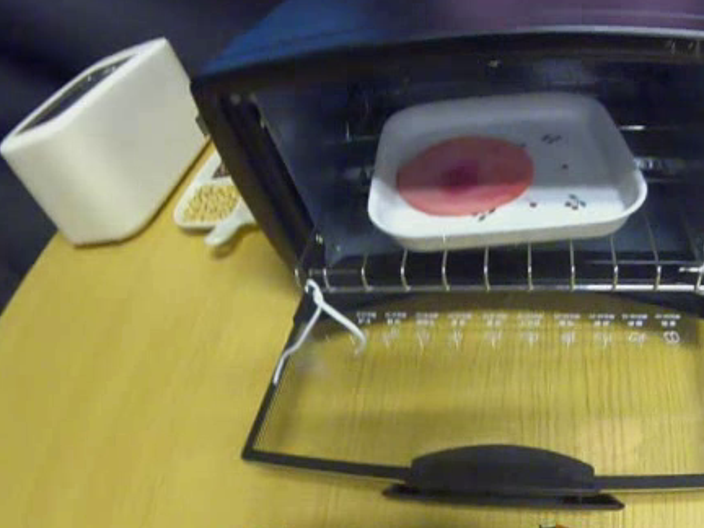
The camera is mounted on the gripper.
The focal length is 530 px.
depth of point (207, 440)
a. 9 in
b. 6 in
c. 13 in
c

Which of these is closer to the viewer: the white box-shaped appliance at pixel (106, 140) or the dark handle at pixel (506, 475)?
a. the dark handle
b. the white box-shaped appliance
a

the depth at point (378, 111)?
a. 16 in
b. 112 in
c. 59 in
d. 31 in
a

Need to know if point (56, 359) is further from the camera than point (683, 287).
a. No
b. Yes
b

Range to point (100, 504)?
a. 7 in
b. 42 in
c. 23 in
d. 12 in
d

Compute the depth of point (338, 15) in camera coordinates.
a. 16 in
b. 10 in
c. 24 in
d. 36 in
b

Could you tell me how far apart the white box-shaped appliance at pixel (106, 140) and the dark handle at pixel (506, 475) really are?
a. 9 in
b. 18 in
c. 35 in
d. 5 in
b

